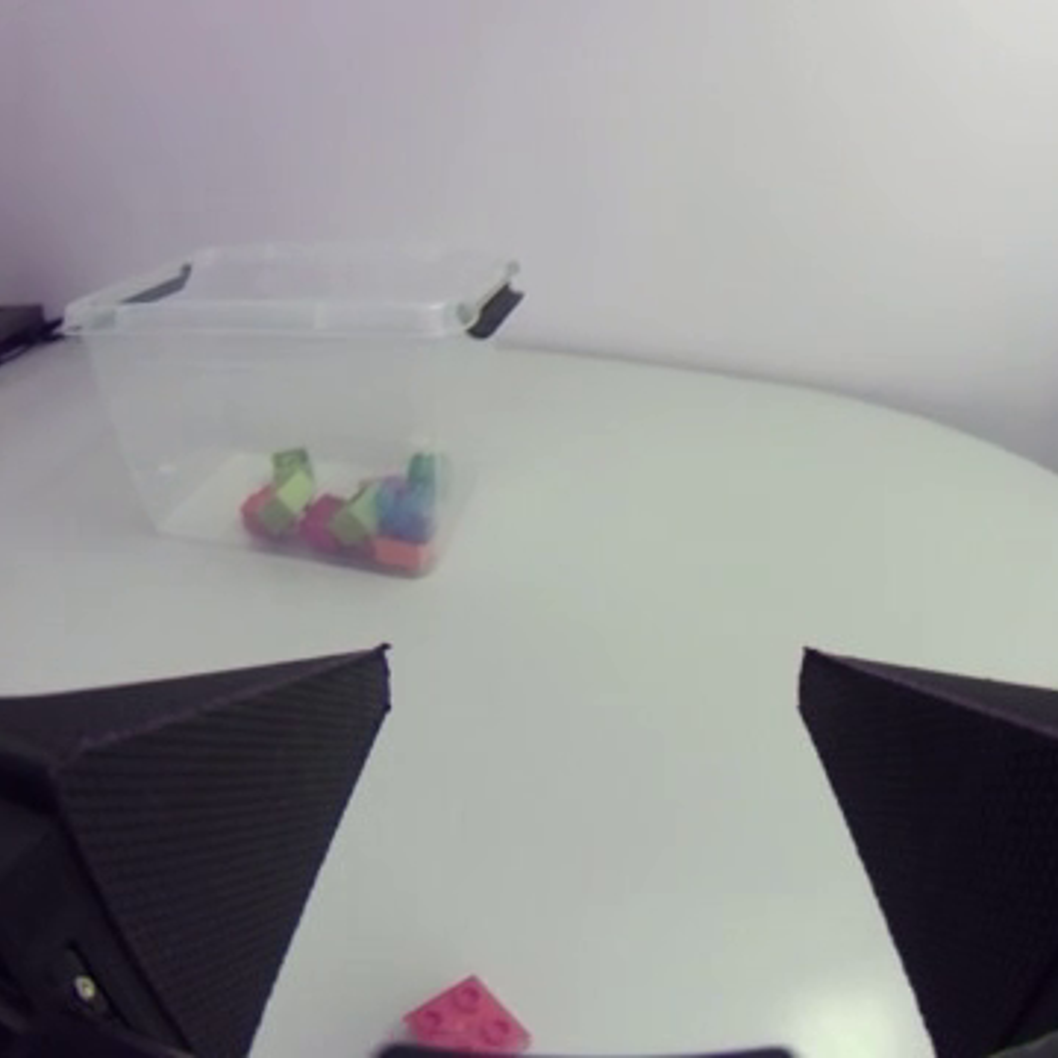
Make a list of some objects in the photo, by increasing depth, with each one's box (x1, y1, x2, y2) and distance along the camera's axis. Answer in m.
- colorful toy block: [406, 976, 529, 1055]; 0.174 m
- clear plastic bin: [65, 247, 517, 576]; 0.342 m
- colorful toy block: [329, 482, 379, 547]; 0.390 m
- colorful toy block: [300, 494, 344, 553]; 0.393 m
- colorful toy block: [373, 535, 429, 573]; 0.403 m

